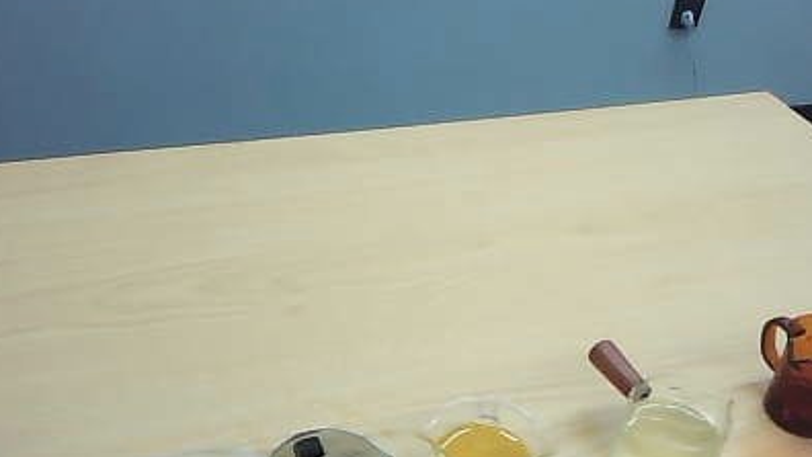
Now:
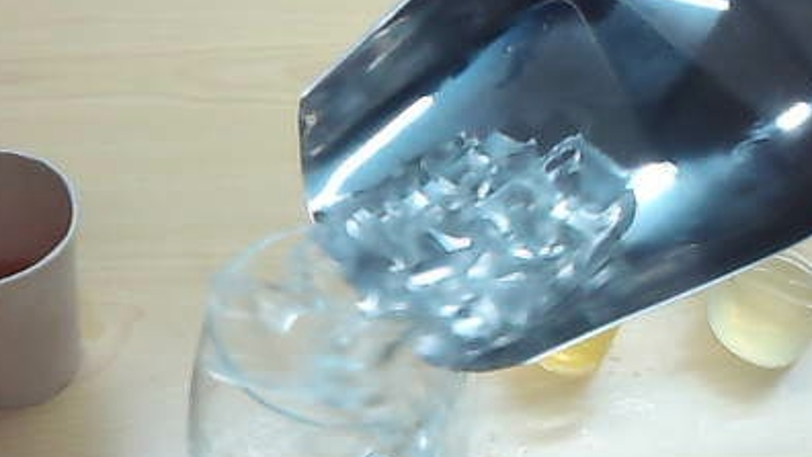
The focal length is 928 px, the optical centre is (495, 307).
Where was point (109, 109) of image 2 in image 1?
[26, 345]
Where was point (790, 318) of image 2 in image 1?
out of view
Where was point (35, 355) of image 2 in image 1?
out of view
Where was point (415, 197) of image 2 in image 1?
moved
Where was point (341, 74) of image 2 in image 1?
moved
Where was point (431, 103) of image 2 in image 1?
moved
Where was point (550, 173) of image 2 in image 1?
moved
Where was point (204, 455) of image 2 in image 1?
out of view
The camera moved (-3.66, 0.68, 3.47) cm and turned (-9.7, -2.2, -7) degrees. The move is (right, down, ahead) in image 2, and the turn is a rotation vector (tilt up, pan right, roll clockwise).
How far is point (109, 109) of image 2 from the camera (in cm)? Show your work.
Match in image 1: (26, 345)
Lens distortion: small
Without the rotation = (26, 345) rotated by (9.7, 2.2, 7) degrees = (73, 133)
Disparity in x = 73 - 109 = -36 px
Pixels from centre = 73 - 495 = -422 px
Depth = (focal length * move right - pixels from centre * move ahead) / disparity = (928 * (-3.66) - (-422) * 3.47) / (-36) = (-3396.48 - (-1464.34)) / (-36) = -1932.14 / (-36) = 53.7 cm
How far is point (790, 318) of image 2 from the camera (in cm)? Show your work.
Match in image 1: out of view, so can't triangulate
Depth ~ 49.5 cm
